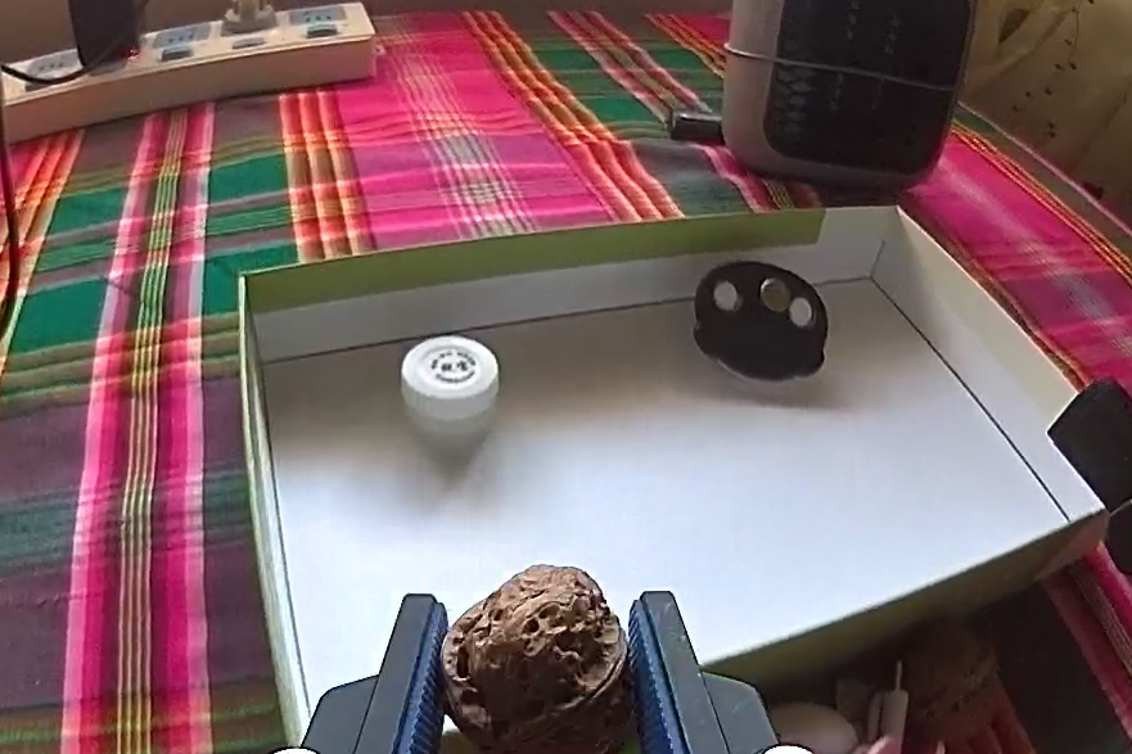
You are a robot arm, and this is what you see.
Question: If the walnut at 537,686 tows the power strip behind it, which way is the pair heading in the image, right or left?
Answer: Right

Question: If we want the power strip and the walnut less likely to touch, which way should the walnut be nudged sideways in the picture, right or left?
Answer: Right

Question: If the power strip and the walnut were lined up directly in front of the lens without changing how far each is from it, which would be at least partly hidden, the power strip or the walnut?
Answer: The power strip

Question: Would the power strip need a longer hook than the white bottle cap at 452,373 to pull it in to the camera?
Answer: Yes

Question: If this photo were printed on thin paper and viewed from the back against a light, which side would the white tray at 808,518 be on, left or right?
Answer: Left

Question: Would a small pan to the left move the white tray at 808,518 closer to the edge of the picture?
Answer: Yes

